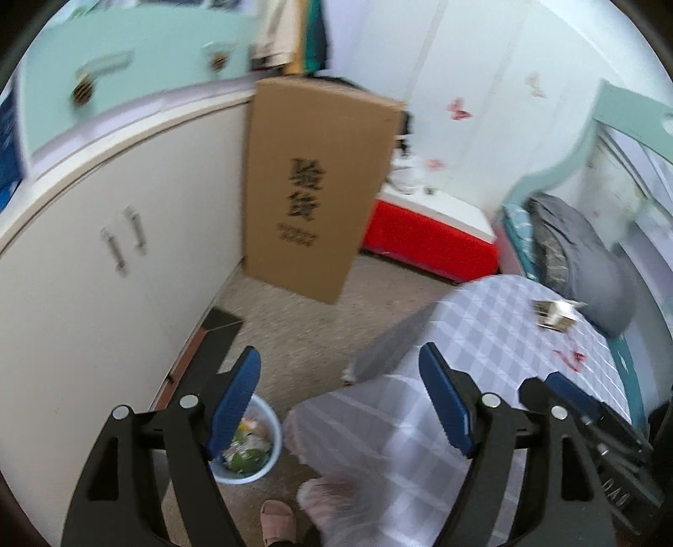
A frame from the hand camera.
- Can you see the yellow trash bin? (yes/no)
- no
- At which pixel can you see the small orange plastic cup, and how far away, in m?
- no small orange plastic cup in view
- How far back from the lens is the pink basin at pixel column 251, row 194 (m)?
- not found
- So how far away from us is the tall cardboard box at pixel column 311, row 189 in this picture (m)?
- about 0.775 metres
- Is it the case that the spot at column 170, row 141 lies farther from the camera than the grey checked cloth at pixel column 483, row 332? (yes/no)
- yes
